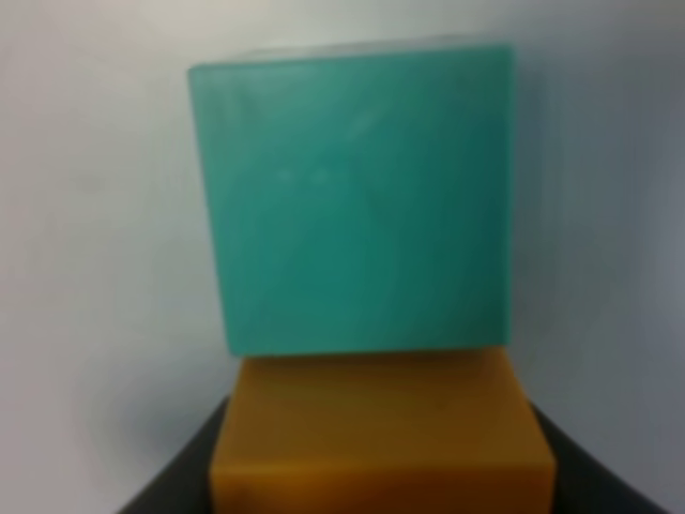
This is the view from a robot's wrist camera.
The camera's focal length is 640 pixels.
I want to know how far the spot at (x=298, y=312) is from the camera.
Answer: 9.6 cm, roughly.
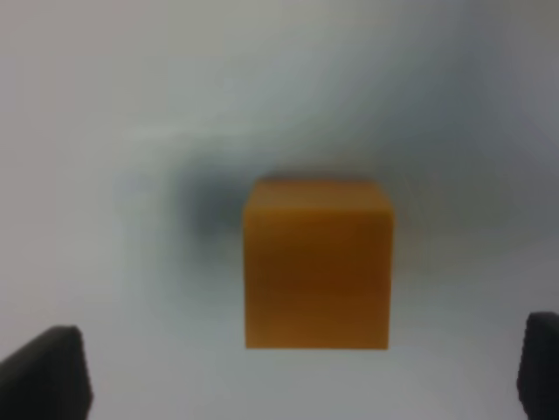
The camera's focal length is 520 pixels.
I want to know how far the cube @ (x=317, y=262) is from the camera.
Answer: 13.7 cm, roughly.
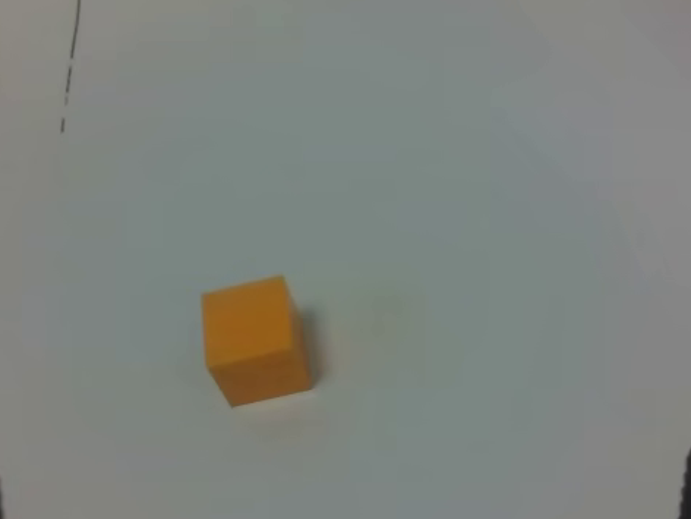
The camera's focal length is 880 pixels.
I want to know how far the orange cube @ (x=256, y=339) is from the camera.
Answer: 38.0 cm, roughly.
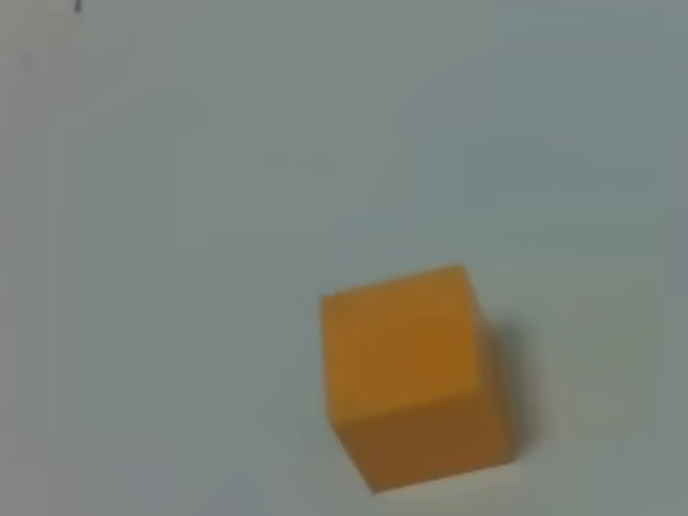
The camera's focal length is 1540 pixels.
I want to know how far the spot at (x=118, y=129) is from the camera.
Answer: 53.2 cm, roughly.
